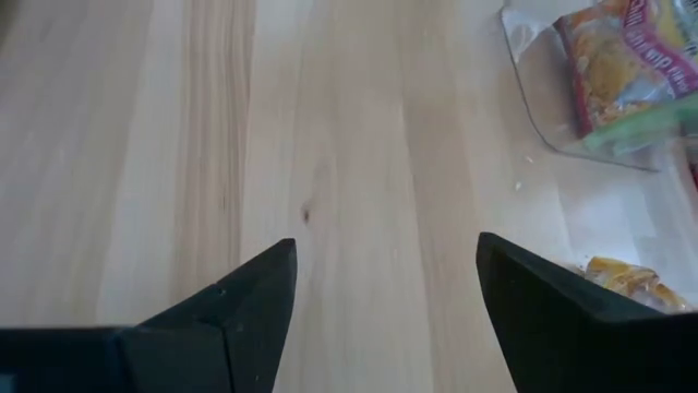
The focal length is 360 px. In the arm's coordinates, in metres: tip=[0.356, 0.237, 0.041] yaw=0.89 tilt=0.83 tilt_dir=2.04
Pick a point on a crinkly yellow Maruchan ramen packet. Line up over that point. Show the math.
Crinkly yellow Maruchan ramen packet: at (628, 37)
Going straight down, the gripper lands at: (325, 281)
Error right in the image ~ 0.236 m
Error up in the image ~ 0.201 m
Image right, in the arm's axes = (cos(yaw), sin(yaw)) = (cos(0.89), sin(0.89)) = (0.629, 0.777)
Image up, in the arm's axes = (-sin(yaw), cos(yaw)) = (-0.777, 0.629)
Move = error right * image right + error up * image up = 0.236 * (0.629, 0.777) + 0.201 * (-0.777, 0.629) = (-0.008, 0.310) m
Target = tip + move = (0.356, 0.237) + (-0.008, 0.310) = (0.348, 0.547) m
Distance to move = sqrt((-0.008)**2 + 0.310**2) = 0.310 m
Already lined up (within 0.02 m)? 0.310 >= 0.02, so no
